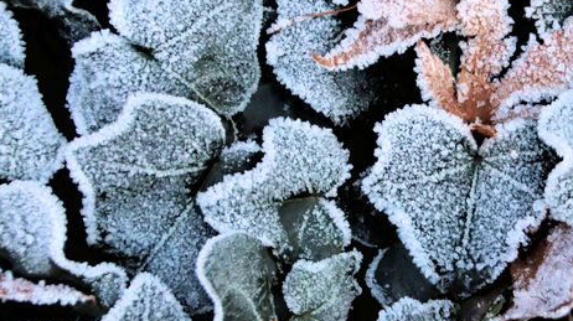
- Find the depth of the frosted ivy leaf near <149, 187>. Give it in mm. Format: JSON
- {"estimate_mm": 328}
- What's the depth to the spot at <1, 61>, in mm? Format: JSON
- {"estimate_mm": 329}
- How far is the spot at <223, 50> from me, looking through this camera, in mm? Format: JSON
- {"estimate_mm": 335}
- Report the point-to-point distance between the spot at <1, 61> and the frosted ivy leaf near <149, 187>. Give it in mm. Format: JSON
- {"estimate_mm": 43}
- Tell me how far into the scene the spot at <382, 4> sits, measured from the camera. Give it in mm. Format: JSON
- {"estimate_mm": 336}
- Estimate depth: the spot at <557, 191>. Give it in mm. Format: JSON
- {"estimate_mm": 323}
